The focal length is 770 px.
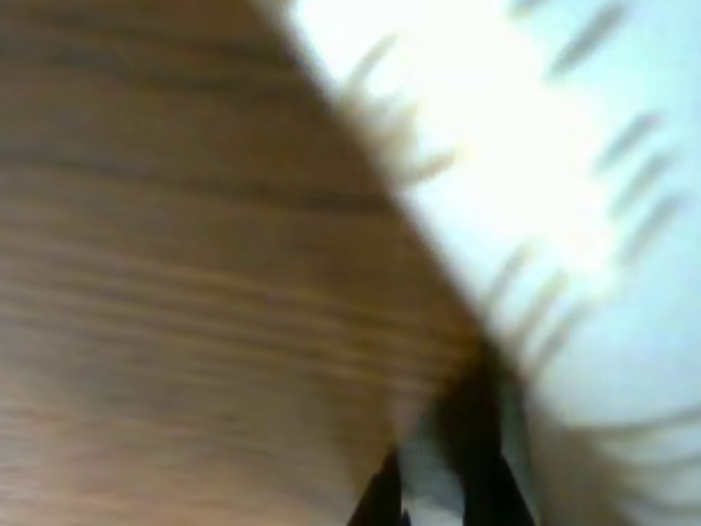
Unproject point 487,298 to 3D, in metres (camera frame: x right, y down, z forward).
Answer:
(0.015, 0.004, 0.083)

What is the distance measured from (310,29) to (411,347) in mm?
37

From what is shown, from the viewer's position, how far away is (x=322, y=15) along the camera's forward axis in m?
0.070

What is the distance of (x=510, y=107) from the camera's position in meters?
0.073

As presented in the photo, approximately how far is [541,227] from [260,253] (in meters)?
0.030

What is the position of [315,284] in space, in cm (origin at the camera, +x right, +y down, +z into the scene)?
(-0.4, 0.2, 8.5)

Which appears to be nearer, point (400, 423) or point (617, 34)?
point (617, 34)

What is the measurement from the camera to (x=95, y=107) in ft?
0.251

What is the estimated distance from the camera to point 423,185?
78mm

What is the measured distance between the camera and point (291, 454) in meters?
0.095

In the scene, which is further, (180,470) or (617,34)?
(180,470)

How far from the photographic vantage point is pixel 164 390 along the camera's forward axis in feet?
0.299

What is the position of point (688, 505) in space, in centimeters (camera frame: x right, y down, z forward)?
(4.3, 3.1, 9.4)

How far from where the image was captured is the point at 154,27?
7.3cm

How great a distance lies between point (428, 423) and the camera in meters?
0.092

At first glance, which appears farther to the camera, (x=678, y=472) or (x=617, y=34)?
(x=678, y=472)

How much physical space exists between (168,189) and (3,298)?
0.074 feet

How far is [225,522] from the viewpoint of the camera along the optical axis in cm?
10.0

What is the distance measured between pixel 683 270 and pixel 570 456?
2.7 cm
